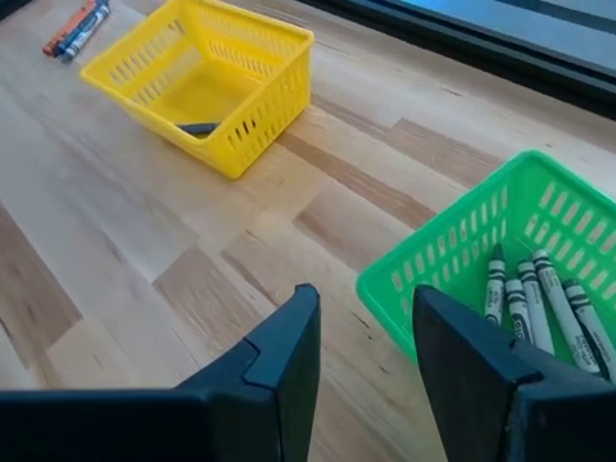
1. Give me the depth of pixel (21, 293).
0.303 metres.
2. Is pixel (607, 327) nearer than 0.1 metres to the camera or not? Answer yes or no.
No.
